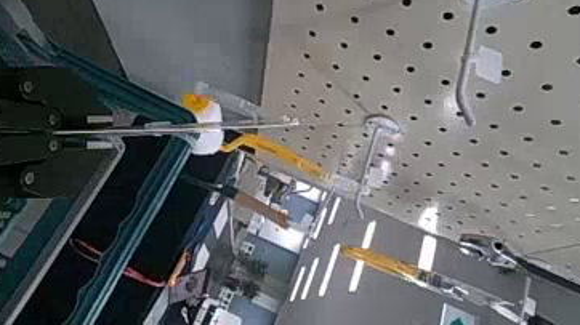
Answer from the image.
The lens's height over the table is 10.1 in.
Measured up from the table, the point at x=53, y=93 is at 8.7 in.
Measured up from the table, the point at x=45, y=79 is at 8.6 in.
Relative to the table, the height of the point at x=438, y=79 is 1.3 in.
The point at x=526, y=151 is 1.4 in above the table.
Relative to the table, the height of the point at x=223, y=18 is 0.0 in.
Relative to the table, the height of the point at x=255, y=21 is 0.0 in.
